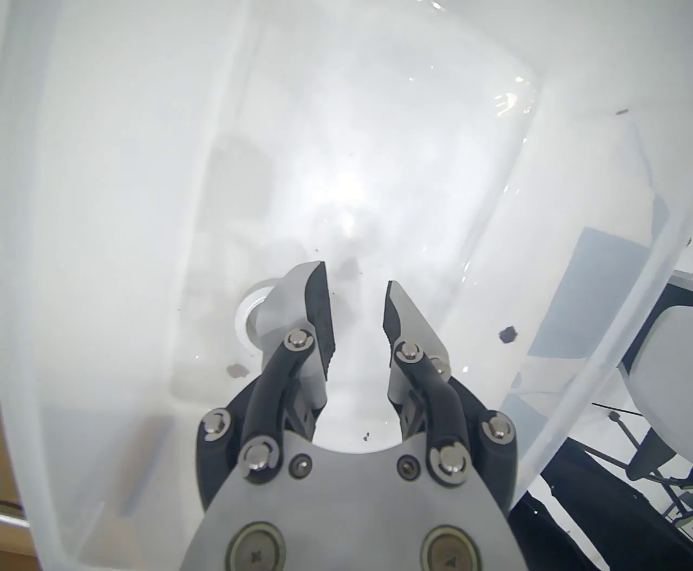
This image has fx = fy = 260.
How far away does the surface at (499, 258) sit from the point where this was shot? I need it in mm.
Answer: Approximately 187 mm.
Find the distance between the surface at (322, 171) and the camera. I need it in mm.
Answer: Looks like 144 mm.
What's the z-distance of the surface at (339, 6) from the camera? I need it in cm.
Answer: Estimated at 11.8 cm.
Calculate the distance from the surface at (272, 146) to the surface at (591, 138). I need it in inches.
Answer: My estimate is 8.6 in.
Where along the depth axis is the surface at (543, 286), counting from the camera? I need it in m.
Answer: Its depth is about 0.204 m.
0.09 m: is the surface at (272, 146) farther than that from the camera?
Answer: yes
